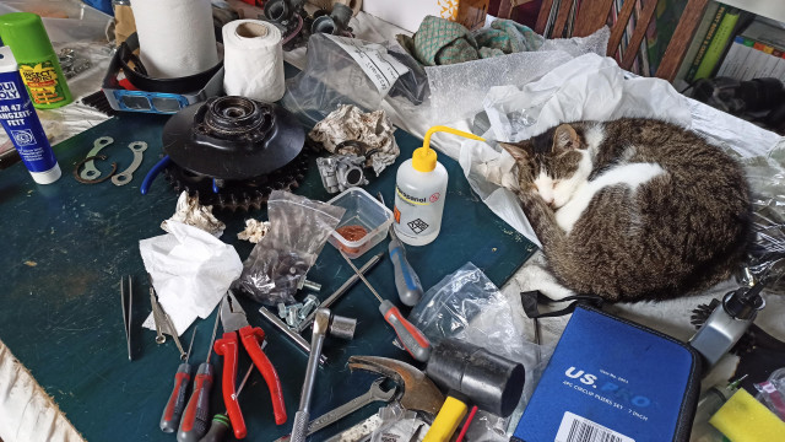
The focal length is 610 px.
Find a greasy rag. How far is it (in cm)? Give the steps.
Position in the image: (466, 42)
Edges: (402, 44), (542, 38)
Size in the image = √((542 − 402)² + (44 − 38)²) = 140 px
Actual size ≈ 25.8 cm
Distance = focal length × actual size ÷ size in the image = 610 × 25.8 ÷ 140 = 112.4 cm
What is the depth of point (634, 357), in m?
0.688
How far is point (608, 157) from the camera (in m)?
0.942
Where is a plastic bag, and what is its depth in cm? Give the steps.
Position in the image: (352, 76)
Edges: (286, 85), (422, 69)
Size in the image = √((422 − 286)² + (85 − 69)²) = 137 px
Actual size ≈ 24.5 cm
Distance = focal length × actual size ÷ size in the image = 610 × 24.5 ÷ 137 = 109.1 cm
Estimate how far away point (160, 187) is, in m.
0.904
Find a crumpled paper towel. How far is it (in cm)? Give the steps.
Position in the image: (189, 273)
Edges: (180, 334), (189, 226)
Size in the image = √((189 − 180)² + (334 − 226)²) = 108 px
Actual size ≈ 13.8 cm
Distance = focal length × actual size ÷ size in the image = 610 × 13.8 ÷ 108 = 77.9 cm
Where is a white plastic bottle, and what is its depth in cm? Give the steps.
Position in the image: (422, 193)
Edges: (409, 244), (438, 127)
Size in the image = √((438 − 409)² + (244 − 127)²) = 121 px
Actual size ≈ 16.1 cm
Distance = focal length × actual size ÷ size in the image = 610 × 16.1 ÷ 121 = 81.2 cm
